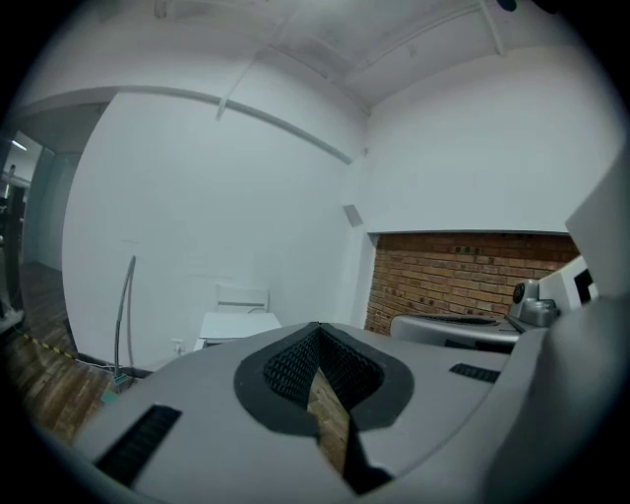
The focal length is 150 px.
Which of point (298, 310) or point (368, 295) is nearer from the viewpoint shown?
point (298, 310)

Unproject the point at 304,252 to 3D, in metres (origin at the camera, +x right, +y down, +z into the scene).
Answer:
(-0.089, 0.010, 1.132)

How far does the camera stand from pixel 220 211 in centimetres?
79.8

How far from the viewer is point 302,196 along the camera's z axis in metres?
1.09

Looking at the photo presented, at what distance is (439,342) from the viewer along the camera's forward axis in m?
0.08

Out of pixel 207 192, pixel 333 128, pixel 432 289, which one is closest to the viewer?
pixel 207 192

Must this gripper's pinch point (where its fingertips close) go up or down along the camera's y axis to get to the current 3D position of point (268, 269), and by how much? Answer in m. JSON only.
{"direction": "down", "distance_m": 0.070}

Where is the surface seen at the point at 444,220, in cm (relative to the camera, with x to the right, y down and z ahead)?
(82.8, -19.6, 77.8)

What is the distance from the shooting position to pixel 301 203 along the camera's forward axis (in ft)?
3.57

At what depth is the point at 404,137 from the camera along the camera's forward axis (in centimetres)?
101.3

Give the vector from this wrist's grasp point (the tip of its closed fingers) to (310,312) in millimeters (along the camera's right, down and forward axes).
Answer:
(-56, 465, 1091)

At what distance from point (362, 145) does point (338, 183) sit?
23.36 inches

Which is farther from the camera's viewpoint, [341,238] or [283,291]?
[341,238]

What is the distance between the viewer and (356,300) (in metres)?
1.29

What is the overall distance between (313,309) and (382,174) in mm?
1339

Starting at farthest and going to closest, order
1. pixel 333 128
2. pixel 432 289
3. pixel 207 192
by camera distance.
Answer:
1. pixel 333 128
2. pixel 432 289
3. pixel 207 192

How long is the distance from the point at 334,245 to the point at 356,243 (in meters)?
0.21

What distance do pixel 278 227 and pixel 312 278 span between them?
1.580 feet

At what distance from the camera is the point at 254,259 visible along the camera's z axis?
938 millimetres

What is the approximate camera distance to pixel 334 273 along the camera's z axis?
4.278 feet

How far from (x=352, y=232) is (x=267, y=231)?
777 millimetres

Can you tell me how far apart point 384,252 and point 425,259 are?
0.37 metres

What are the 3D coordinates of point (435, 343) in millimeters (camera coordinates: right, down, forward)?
(88, 68, 82)

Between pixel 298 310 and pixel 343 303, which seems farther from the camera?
pixel 343 303

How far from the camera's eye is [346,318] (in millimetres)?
1288

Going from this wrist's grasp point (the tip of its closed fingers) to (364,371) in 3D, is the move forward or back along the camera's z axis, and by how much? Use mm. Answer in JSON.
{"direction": "back", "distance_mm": 50}

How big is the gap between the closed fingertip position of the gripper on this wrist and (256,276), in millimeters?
940
